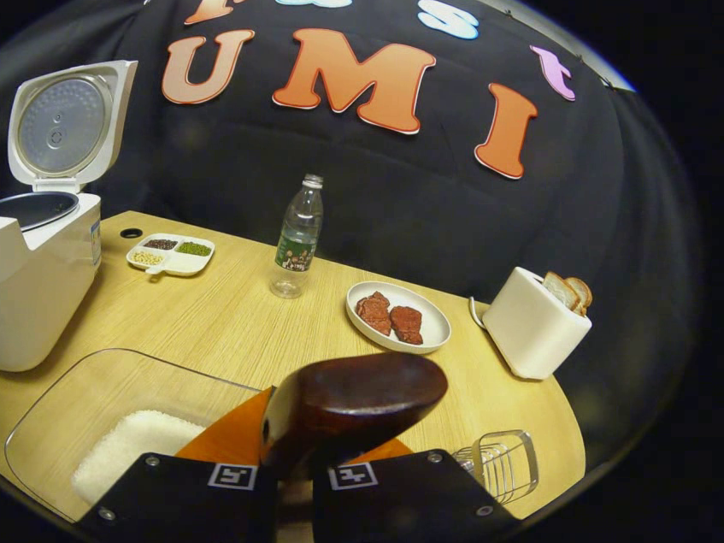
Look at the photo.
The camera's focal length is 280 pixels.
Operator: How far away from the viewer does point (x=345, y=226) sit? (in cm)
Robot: Its depth is about 71.2cm.
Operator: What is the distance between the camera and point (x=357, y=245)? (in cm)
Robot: 73.5cm or so.
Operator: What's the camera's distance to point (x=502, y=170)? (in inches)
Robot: 25.5in.
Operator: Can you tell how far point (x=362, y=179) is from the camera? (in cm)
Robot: It's roughly 65.7cm from the lens.
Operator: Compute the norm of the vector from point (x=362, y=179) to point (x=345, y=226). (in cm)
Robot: Close to 14.6cm.
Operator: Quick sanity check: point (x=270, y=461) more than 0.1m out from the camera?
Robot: No
